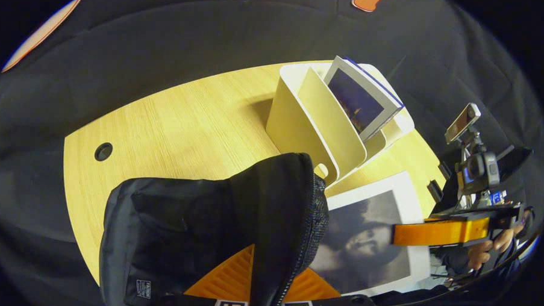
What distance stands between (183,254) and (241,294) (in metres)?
0.228

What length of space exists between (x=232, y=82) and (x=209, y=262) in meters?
0.534

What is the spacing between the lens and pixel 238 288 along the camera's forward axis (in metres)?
0.075

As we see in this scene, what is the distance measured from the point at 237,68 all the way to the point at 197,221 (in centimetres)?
51.6

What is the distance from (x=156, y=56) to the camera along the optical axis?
0.347 m

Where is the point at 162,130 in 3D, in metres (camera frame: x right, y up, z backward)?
(-0.267, 0.070, -0.418)

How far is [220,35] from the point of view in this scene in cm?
39.7

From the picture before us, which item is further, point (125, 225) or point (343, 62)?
point (343, 62)

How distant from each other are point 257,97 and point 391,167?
46.7 centimetres

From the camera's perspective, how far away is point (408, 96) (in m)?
0.841

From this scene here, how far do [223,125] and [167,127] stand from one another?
0.464 feet

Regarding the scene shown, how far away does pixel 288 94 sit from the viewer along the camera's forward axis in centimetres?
33.0

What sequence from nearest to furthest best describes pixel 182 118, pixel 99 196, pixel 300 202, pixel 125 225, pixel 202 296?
pixel 202 296
pixel 300 202
pixel 125 225
pixel 99 196
pixel 182 118

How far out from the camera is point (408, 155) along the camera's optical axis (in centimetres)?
56.9

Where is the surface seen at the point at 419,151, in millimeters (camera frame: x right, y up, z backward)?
(592, 29, -608)

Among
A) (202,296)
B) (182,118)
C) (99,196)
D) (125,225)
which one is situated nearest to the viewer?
(202,296)

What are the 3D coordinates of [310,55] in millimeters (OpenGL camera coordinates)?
(140, 397, -594)

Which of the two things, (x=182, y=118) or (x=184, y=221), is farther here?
(x=182, y=118)

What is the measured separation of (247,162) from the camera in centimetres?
41.9

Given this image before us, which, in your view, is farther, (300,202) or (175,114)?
(175,114)

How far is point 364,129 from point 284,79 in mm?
188

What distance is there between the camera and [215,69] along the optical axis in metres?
0.522

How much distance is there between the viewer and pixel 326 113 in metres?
0.384
